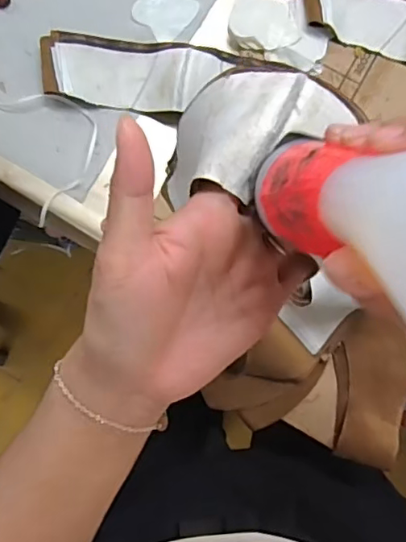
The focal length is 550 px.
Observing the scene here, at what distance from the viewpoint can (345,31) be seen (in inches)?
24.41

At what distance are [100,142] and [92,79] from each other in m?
0.071

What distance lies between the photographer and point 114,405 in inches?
10.02

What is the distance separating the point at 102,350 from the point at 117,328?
14mm

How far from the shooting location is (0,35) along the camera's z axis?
24.51 inches

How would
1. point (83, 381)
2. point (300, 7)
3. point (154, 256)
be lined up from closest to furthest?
point (154, 256) → point (83, 381) → point (300, 7)

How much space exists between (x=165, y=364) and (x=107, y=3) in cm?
53.8

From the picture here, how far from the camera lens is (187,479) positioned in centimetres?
47.3

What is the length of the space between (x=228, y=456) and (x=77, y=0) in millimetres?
533

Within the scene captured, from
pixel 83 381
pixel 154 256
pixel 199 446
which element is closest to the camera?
pixel 154 256

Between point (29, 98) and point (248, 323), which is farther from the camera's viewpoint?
point (29, 98)

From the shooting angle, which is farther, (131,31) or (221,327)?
(131,31)

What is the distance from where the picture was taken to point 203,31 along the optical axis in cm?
62.8

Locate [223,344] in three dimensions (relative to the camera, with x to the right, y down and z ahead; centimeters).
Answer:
(1.0, 3.4, 26.1)

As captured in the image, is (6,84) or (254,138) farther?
(6,84)

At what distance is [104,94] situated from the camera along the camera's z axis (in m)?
0.608

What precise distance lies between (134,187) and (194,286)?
55 mm

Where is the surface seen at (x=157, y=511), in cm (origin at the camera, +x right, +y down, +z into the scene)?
(-3.6, 18.7, 44.1)

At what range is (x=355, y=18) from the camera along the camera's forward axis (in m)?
0.619

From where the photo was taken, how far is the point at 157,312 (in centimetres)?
23.1

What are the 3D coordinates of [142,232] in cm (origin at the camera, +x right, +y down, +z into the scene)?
(-2.4, -1.6, 21.9)

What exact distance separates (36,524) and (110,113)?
458 mm

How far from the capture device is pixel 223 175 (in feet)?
0.776
